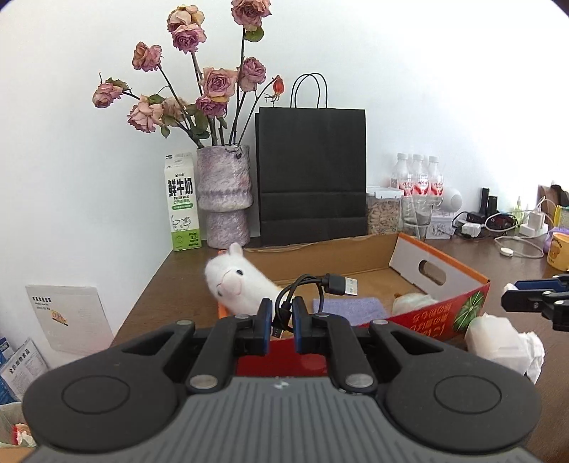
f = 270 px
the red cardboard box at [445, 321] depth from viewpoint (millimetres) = 253
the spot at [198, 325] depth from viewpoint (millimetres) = 339
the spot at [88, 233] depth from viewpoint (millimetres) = 675
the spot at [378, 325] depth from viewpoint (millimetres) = 89
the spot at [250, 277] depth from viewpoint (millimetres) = 244
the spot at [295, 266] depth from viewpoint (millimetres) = 445
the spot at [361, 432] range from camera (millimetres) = 40
